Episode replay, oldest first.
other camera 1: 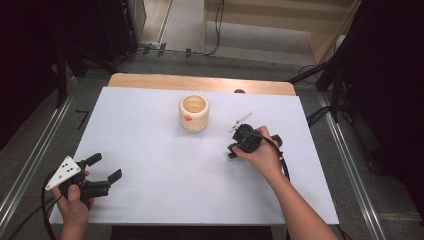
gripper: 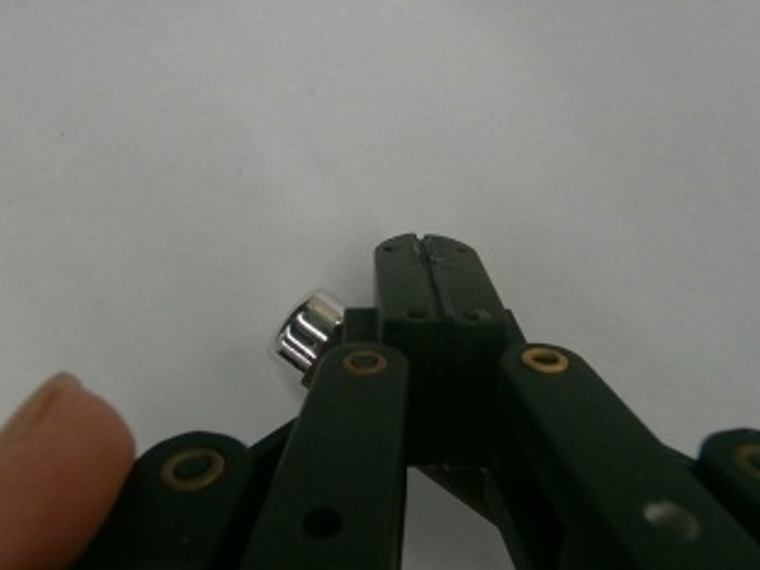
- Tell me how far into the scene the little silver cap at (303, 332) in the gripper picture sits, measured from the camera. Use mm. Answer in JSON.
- {"value_mm": 125}
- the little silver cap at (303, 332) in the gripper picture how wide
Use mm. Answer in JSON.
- {"value_mm": 10}
